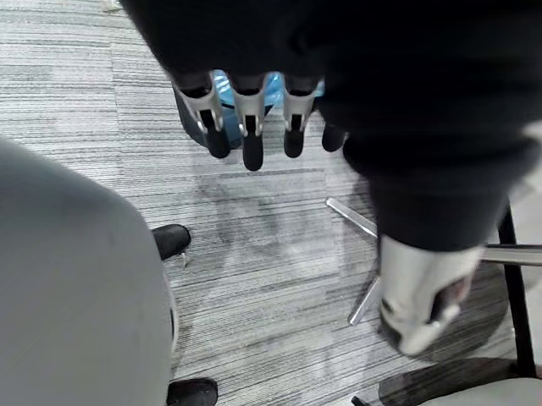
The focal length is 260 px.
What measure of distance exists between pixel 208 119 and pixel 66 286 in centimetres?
10.9

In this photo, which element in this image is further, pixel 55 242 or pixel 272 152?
pixel 272 152

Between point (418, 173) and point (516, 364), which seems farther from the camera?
point (516, 364)

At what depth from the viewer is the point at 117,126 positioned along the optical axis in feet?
1.79

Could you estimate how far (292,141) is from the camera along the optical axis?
17.6 centimetres

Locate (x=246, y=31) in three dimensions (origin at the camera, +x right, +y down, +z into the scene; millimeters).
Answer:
(-8, -40, 57)

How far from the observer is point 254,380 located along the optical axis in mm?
584

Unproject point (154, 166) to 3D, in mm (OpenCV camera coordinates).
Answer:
(-274, -97, 560)

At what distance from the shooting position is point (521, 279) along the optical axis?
824 millimetres

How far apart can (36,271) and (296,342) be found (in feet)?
2.02

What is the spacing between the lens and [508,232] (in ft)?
2.80

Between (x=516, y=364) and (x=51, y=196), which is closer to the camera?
(x=51, y=196)

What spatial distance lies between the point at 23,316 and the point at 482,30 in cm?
16.4

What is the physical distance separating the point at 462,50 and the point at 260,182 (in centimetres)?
60.4

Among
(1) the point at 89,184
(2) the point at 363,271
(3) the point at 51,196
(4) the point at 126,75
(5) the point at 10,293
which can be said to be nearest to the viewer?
(5) the point at 10,293

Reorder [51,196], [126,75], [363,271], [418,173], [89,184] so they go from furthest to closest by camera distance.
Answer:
[363,271], [126,75], [89,184], [51,196], [418,173]

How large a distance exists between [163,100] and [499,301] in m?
1.15

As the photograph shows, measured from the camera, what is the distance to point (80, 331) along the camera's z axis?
12.3 cm

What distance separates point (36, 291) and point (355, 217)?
63.6 centimetres

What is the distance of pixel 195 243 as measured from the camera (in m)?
0.57

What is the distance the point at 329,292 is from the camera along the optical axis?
669 millimetres

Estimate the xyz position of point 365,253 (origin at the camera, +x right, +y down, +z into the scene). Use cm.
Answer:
(24.0, 12.1, 71.9)

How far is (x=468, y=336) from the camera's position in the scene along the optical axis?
2.568ft
